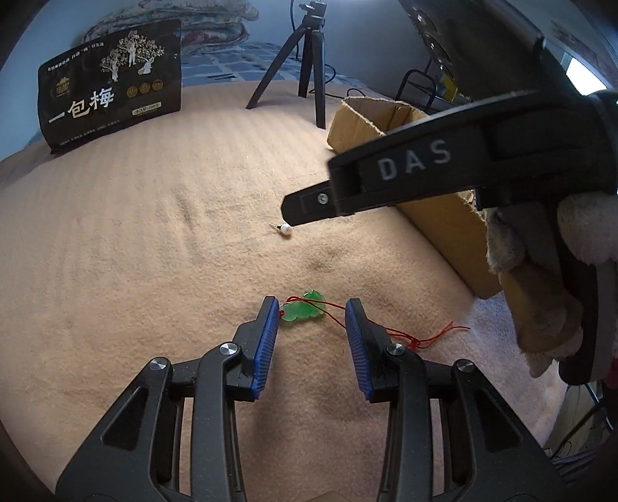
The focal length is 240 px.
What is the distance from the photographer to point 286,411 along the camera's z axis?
10.7 centimetres

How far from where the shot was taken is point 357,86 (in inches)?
23.17

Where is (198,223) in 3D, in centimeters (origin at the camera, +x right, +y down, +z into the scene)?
(-8.6, -1.6, 16.9)

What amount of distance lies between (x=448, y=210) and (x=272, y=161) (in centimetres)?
17.6

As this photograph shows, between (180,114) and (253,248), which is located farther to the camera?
(180,114)

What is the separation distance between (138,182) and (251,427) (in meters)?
0.224

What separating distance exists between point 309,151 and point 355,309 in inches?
8.28

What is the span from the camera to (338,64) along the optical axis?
1435 millimetres

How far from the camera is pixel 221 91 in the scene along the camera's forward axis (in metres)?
0.343

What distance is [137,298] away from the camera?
4.85 inches

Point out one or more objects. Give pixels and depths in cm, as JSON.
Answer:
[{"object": "green jade pendant", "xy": [303, 309], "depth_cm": 14.5}, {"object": "black tripod", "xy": [305, 66], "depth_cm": 32.4}]

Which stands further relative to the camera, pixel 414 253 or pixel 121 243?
pixel 414 253

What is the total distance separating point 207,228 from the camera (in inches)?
6.64

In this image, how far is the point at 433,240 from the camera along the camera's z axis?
0.208 m

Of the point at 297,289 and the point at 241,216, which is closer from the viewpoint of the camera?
the point at 297,289

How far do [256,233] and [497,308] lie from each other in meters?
0.245

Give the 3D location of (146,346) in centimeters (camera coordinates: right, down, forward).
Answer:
(-9.8, 6.1, 10.7)

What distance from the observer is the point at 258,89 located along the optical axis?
0.307 m
